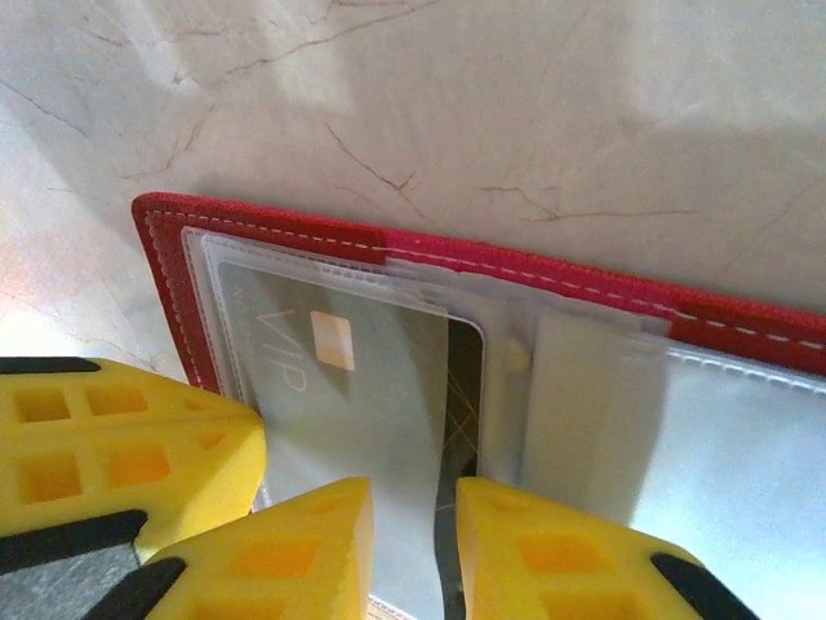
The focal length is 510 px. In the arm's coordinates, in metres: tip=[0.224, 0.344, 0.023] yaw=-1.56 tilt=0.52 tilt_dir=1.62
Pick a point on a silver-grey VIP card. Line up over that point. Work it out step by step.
Silver-grey VIP card: pixel (345, 368)
Spot straight below the gripper: (428, 484)
Error right in the picture ≈ -0.017 m
Error up in the picture ≈ 0.022 m
Picture right, in the arm's axes = (cos(yaw), sin(yaw)) = (cos(-1.56), sin(-1.56)) = (0.011, -1.000)
Picture up, in the arm's axes = (-sin(yaw), cos(yaw)) = (1.000, 0.011)
Move = error right × picture right + error up × picture up = -0.017 × (0.011, -1.000) + 0.022 × (1.000, 0.011) = (0.022, 0.017) m
New position = tip + move = (0.224, 0.344) + (0.022, 0.017) = (0.246, 0.361) m
Length of the move = √(0.022² + 0.017²) = 0.028 m
Lined up before the move (within 0.02 m)? 0.028 ≥ 0.02, so no
